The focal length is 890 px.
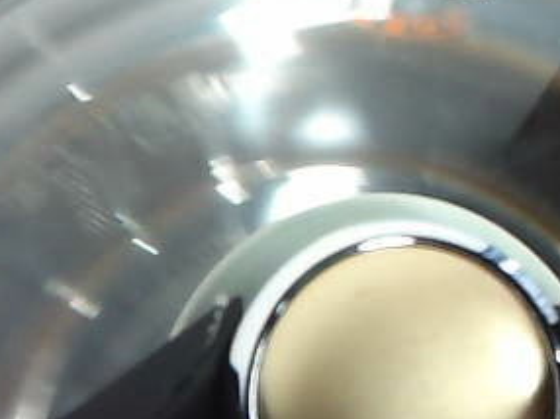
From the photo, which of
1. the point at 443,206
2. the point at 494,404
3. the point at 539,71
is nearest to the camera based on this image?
the point at 494,404

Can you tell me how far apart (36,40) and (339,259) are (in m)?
0.097

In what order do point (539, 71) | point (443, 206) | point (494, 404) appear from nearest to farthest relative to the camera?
1. point (494, 404)
2. point (443, 206)
3. point (539, 71)

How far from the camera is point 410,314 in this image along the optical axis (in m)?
0.110

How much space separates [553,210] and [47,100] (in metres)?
0.105

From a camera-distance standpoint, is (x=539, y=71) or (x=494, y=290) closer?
(x=494, y=290)

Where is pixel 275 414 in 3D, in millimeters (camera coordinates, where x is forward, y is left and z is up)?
(109, 0, -24)

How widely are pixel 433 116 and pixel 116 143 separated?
65mm

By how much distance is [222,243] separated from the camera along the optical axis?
18.6 cm

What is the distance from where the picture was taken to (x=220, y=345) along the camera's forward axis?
0.120 metres

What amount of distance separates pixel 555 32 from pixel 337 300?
0.330 ft

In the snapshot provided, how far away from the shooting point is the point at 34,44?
0.183 metres

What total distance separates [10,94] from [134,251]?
39mm

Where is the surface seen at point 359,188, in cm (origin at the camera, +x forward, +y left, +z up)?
(18.7, -1.7, 0.4)

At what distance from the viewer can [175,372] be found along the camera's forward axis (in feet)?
0.359

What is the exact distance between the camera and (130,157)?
186 millimetres

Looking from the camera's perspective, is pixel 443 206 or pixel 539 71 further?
pixel 539 71

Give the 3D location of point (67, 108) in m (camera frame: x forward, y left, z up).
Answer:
(0.184, 0.042, 0.020)

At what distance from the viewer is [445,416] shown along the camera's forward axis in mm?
106

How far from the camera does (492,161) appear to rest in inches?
7.28

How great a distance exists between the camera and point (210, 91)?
0.187 m

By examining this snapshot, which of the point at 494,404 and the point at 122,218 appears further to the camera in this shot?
the point at 122,218

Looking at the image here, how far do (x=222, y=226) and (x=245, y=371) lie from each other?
0.077 metres
